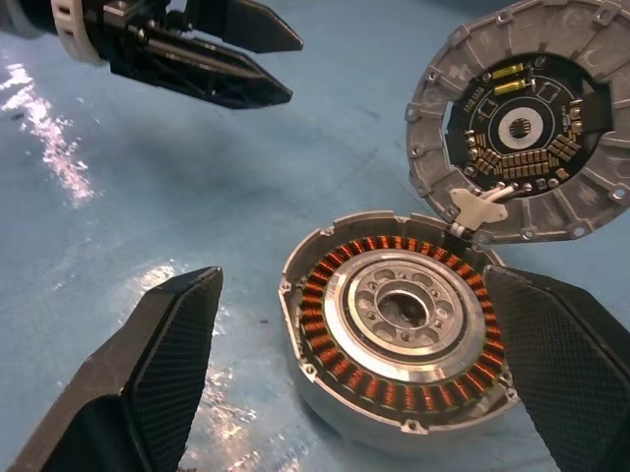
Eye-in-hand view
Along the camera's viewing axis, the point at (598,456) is 64mm out.
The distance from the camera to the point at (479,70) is 158mm.
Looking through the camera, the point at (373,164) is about 268mm away.
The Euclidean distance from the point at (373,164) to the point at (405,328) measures 150mm.
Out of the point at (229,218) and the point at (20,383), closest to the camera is the point at (20,383).
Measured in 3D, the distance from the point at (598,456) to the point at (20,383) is 189mm.
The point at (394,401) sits 127mm from the camera.
